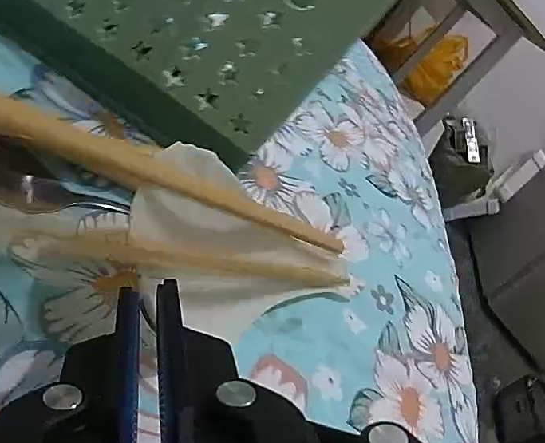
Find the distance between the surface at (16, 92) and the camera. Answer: ~17.2 cm
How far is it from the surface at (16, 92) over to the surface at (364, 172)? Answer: ~24.3 cm
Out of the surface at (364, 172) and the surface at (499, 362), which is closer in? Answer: The surface at (364, 172)
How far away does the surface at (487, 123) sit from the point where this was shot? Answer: ~210.3 cm
